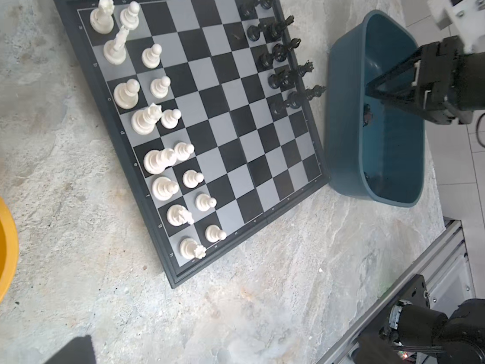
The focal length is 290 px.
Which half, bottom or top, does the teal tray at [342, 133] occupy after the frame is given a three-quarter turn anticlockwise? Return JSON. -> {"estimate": "bottom"}
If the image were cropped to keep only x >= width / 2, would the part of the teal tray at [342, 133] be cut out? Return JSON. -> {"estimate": "no"}
